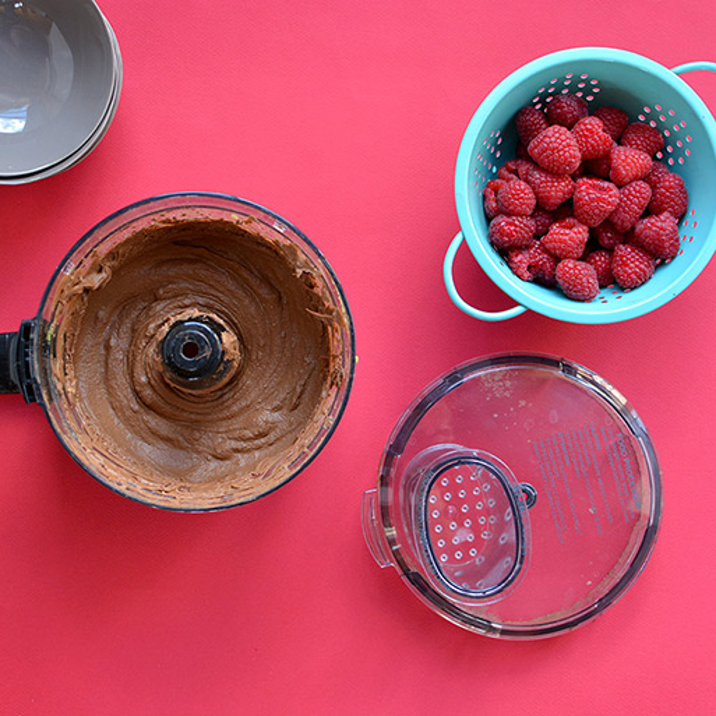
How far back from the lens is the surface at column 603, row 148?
Roughly 0.428 meters.
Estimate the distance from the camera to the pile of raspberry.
Roughly 0.421 meters.
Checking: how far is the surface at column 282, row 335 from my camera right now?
Roughly 0.448 meters.
